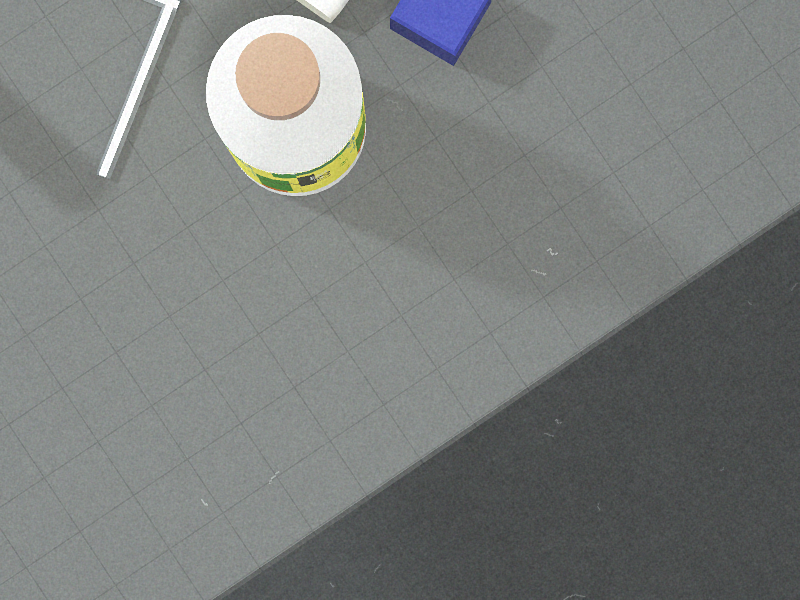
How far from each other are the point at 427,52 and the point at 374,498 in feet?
2.478

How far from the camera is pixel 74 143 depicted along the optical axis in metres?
0.992

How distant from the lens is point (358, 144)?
953 mm

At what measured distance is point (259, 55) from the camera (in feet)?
2.750

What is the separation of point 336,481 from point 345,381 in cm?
4.2

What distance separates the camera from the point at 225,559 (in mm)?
984

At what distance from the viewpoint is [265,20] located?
88.3 centimetres

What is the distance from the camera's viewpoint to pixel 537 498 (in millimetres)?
1706

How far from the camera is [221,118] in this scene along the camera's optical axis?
0.877 meters

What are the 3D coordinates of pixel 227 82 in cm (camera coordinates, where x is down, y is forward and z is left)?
(-8.0, 86.7, 6.4)

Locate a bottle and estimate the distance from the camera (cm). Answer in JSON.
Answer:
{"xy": [288, 104], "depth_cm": 83.7}

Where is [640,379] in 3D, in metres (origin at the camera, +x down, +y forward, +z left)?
(0.058, 1.710, -0.175)

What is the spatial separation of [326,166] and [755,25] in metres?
0.207

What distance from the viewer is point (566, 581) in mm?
1704

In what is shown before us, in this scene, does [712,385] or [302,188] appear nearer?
[302,188]

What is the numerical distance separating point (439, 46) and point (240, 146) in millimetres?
123

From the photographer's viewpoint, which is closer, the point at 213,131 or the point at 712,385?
the point at 213,131

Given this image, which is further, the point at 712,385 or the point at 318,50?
the point at 712,385
